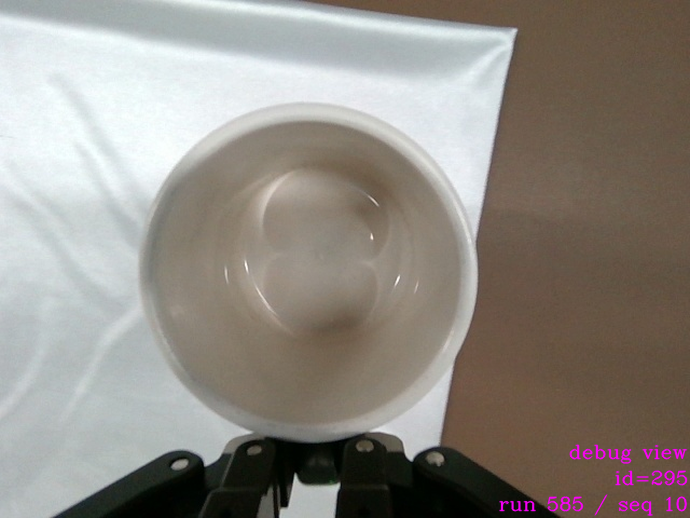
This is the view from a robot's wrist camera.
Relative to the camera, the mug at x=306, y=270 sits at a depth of 0.195 m.
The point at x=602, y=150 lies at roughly 0.324 m from the camera.
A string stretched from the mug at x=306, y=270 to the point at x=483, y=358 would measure 0.218 m.
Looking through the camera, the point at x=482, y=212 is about 0.333 m away.
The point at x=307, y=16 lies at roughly 0.313 m from the camera.
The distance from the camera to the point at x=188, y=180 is 0.123 m.
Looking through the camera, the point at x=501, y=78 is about 0.316 m away.
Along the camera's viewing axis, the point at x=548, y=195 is 0.330 m out.
